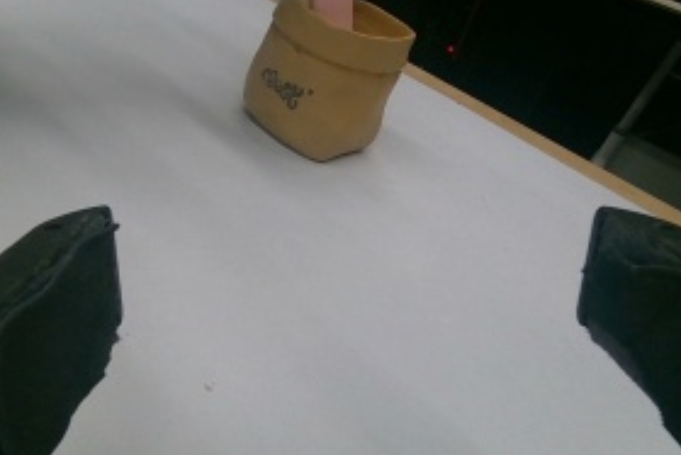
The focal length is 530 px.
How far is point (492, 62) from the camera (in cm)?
178.1
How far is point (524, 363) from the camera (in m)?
0.214
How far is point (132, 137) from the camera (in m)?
0.271
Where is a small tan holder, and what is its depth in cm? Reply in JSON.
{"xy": [322, 76], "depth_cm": 27.4}
